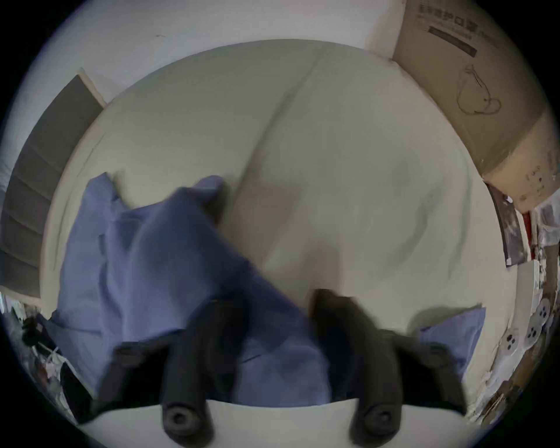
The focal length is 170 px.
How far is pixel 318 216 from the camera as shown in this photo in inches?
4.82

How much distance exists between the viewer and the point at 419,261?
10.6cm

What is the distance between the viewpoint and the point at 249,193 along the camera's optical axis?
131mm

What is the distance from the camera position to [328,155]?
140 mm

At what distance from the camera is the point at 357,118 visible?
15.7 centimetres

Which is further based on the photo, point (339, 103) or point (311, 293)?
point (339, 103)

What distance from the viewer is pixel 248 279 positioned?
109 mm

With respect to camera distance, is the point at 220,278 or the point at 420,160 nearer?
the point at 220,278

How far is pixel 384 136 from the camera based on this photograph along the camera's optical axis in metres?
0.148

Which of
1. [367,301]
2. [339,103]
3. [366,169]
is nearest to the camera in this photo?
[367,301]

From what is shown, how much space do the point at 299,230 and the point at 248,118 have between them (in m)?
0.140

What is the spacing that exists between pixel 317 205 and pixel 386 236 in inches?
2.48

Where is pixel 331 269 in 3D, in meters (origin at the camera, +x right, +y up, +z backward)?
(0.037, -0.032, -0.111)

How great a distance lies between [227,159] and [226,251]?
0.286 ft

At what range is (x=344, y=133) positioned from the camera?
148 millimetres

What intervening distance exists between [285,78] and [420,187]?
240mm

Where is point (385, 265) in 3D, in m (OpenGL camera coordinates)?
(0.081, -0.032, -0.108)

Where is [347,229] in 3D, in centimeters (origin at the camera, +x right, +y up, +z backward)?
(5.1, -0.4, -11.8)

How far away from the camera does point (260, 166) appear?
0.454ft

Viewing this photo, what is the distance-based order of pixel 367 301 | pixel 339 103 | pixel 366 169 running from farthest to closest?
pixel 339 103 → pixel 366 169 → pixel 367 301

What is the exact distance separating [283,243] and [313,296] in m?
0.043

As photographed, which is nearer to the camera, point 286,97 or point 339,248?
point 339,248

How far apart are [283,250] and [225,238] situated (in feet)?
0.147
